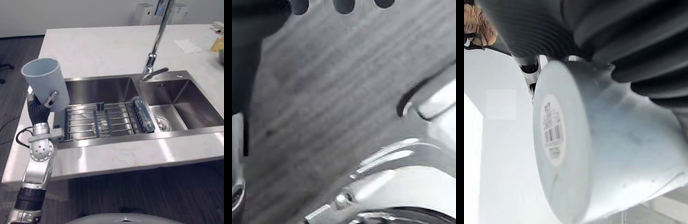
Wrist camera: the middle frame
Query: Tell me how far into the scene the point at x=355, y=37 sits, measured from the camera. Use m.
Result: 0.636 metres
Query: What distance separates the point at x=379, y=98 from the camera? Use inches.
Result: 24.8 inches
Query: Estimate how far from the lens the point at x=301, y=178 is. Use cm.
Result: 70.5 centimetres
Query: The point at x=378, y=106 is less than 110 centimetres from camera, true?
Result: yes
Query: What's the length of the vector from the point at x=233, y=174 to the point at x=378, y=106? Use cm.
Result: 54.1 centimetres
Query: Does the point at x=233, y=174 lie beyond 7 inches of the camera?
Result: no
